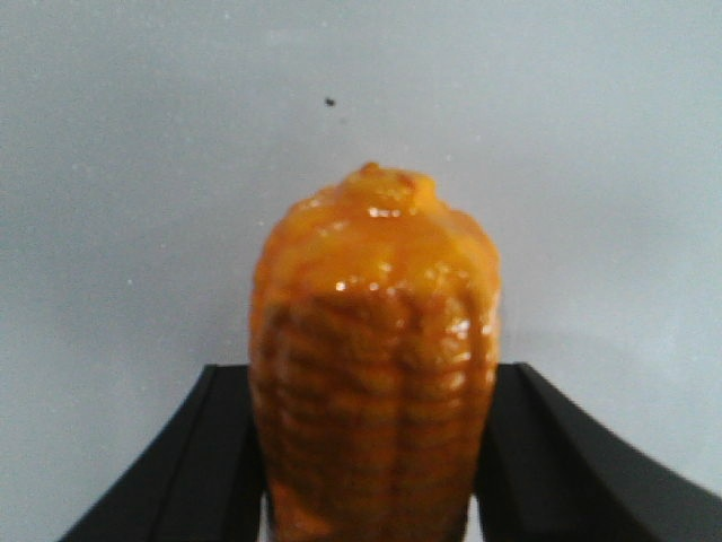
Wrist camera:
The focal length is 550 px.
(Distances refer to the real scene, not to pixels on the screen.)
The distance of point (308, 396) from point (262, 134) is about 2.1 inches.
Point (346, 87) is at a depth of 4.1 inches.
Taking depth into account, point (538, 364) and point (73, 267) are 4.0 inches apart.
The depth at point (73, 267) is 4.6 inches.
